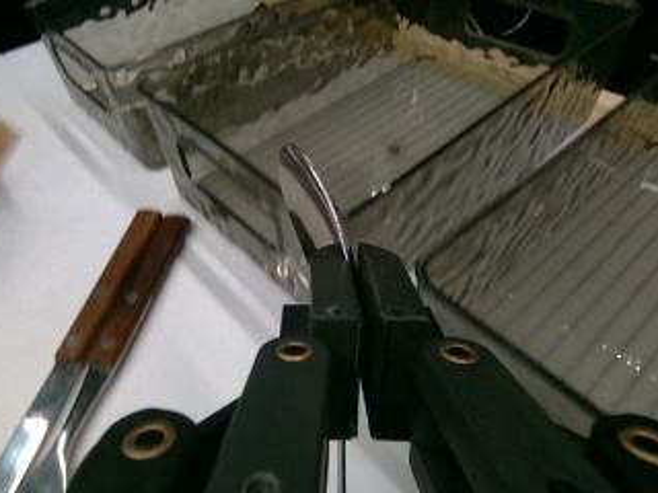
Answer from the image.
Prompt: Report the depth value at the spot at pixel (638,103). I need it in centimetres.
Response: roughly 22.1 cm

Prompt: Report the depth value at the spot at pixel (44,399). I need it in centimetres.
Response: roughly 19.3 cm

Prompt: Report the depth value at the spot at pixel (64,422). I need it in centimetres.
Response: roughly 18.6 cm

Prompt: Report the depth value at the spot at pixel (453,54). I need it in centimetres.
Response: roughly 37.6 cm

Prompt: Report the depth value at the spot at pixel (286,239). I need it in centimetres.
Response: roughly 19.5 cm

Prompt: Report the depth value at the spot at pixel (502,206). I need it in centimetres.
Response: roughly 16.6 cm

